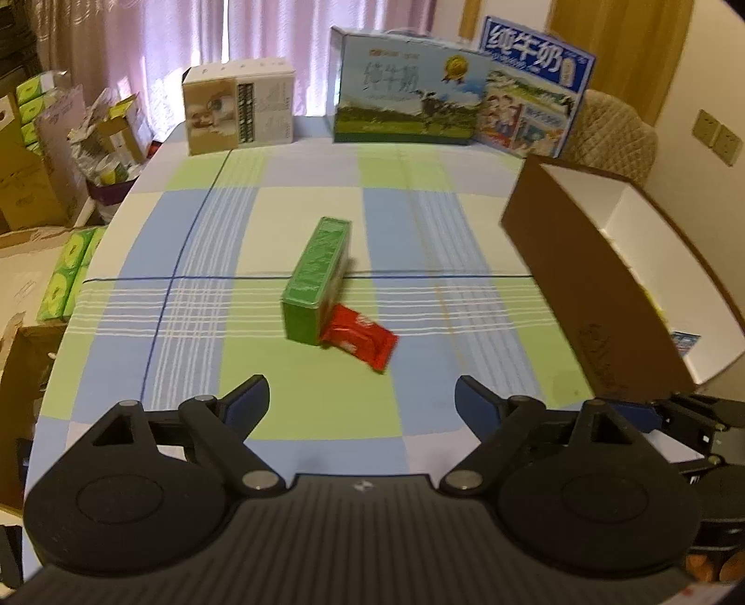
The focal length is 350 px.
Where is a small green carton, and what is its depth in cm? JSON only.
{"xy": [311, 291], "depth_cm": 26.9}
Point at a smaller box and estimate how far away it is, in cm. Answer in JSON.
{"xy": [239, 104], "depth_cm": 44.9}
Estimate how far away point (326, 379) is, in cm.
27.8
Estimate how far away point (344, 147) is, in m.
0.54
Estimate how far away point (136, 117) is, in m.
0.76
